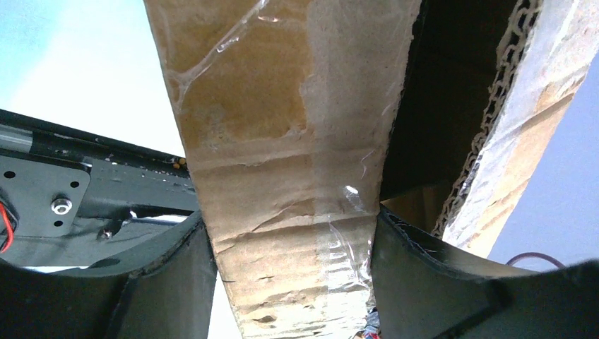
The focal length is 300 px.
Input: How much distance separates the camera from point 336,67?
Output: 81 mm
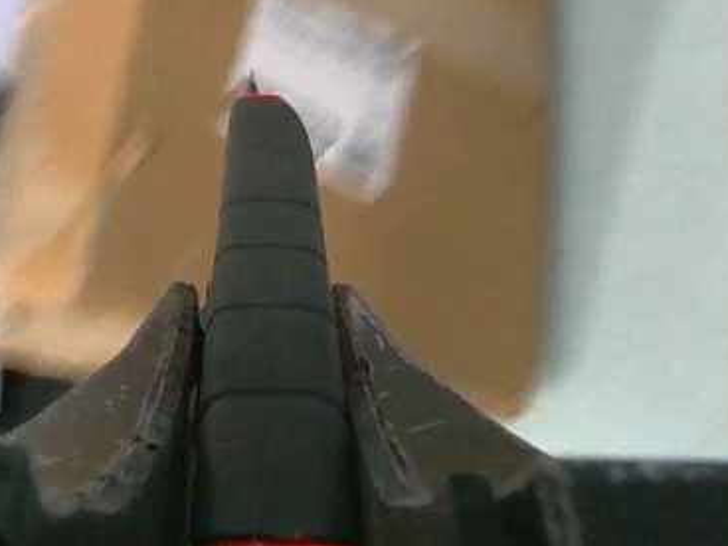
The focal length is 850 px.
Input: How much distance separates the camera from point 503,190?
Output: 385 mm
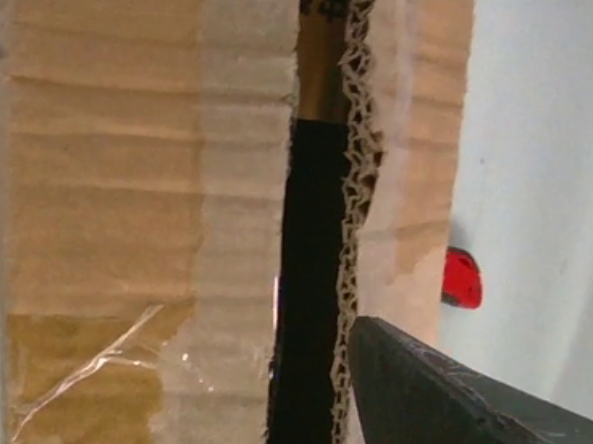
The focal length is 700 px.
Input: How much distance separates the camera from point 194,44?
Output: 158 mm
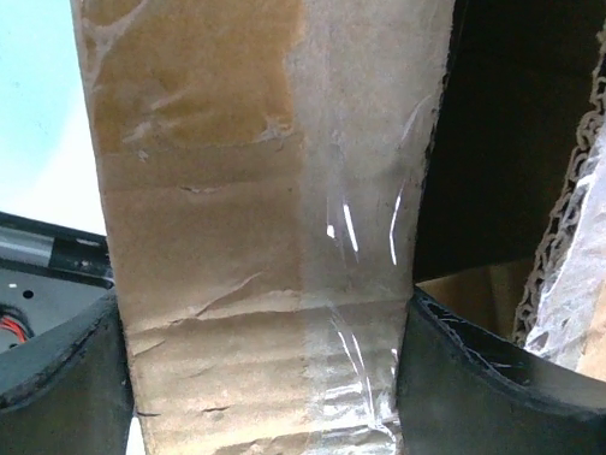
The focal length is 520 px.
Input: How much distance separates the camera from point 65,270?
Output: 309 mm
